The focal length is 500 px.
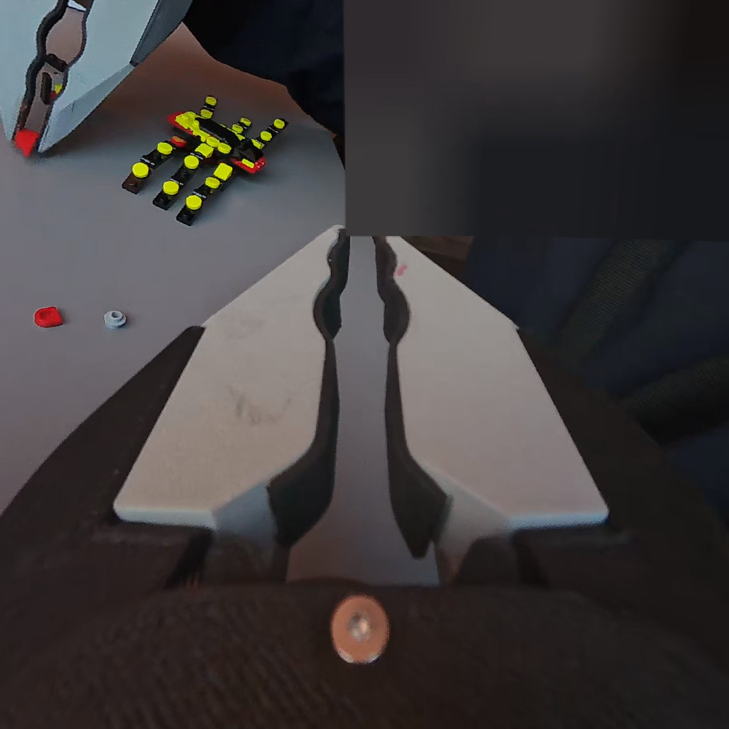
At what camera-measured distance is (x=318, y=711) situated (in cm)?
5.1

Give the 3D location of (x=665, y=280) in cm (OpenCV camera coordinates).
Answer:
(13.9, -4.2, 22.8)

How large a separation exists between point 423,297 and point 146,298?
159mm

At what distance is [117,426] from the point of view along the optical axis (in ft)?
0.257

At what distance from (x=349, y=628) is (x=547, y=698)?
1.9cm

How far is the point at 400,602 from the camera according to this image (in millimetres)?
57

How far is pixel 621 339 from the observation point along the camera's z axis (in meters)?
0.241

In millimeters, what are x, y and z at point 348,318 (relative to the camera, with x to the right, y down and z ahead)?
(-9, -29, 274)

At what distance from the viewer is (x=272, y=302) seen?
0.101 meters

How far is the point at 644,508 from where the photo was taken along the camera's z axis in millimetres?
69

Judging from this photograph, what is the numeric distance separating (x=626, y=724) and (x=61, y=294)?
0.217m

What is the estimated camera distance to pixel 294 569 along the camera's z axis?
0.177 m

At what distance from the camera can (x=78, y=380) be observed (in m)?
0.182

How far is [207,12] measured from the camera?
1.006ft

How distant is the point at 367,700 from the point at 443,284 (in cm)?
7.5

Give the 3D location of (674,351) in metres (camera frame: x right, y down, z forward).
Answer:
(0.140, -0.009, 0.228)
